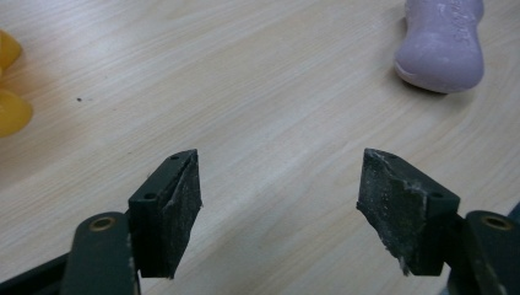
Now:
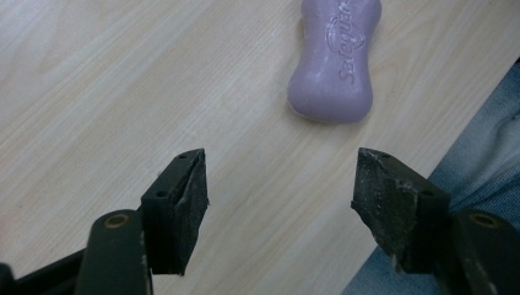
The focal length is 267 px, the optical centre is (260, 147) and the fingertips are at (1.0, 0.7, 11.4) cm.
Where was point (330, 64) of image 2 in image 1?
[444, 29]
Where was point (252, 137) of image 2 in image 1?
[350, 94]
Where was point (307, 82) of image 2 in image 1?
[421, 40]
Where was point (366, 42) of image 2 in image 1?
[476, 22]
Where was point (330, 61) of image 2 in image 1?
[444, 27]
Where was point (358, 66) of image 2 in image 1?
[472, 35]
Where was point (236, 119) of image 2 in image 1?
[336, 78]
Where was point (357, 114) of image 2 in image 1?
[472, 76]
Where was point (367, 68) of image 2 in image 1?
[478, 40]
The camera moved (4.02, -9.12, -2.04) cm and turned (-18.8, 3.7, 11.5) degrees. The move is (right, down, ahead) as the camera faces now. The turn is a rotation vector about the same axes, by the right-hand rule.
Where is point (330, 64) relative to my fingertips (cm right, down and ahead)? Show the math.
Match in image 1: (444, 29)
Lens distortion: small
With the camera's turn undone = (444, 29) rotated by (18.8, -3.7, -11.5) degrees = (421, -134)
Parallax in y = -134 - 64 = -198 px
Pixels from centre = -134 - 147 = -281 px
Depth = (focal length · move down - pixels from centre · move ahead) / parallax = (267 · (-9.12) - (-281) · (-2.04)) / (-198) = (-2435.04 - 573.24) / (-198) = -3008.28 / (-198) = 15.2 cm
Right of the camera = (x - centre x) · depth / focal length = (330 - 260) · 15.2 / 267 = 4.0 cm
Down from the camera = (y - centre y) · depth / focal length = (64 - 147) · 15.2 / 267 = -4.7 cm
Offset = (right, down, depth) - fingertips = (4.0, -4.7, 15.2) - (1.0, 0.7, 11.4) = (3.0, -5.4, 3.8) cm
Would closing now pinch that exact spot? no
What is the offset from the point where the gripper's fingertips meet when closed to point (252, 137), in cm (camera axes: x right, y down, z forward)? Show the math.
Match in image 1: (350, 94)
Lens distortion: small
With the camera's turn undone = (350, 94) rotated by (18.8, -3.7, -11.5) degrees = (319, -23)
Parallax in y = -23 - 137 = -160 px
Pixels from centre = -23 - 147 = -170 px
Depth = (focal length · move down - pixels from centre · move ahead) / parallax = (267 · (-9.12) - (-170) · (-2.04)) / (-160) = (-2435.04 - 346.8) / (-160) = -2781.84 / (-160) = 17.4 cm
Right of the camera = (x - centre x) · depth / focal length = (252 - 260) · 17.4 / 267 = -0.5 cm
Down from the camera = (y - centre y) · depth / focal length = (137 - 147) · 17.4 / 267 = -0.7 cm
Offset = (right, down, depth) - fingertips = (-0.5, -0.7, 17.4) - (1.0, 0.7, 11.4) = (-1.5, -1.4, 6.0) cm
Would closing now pinch that exact spot? no
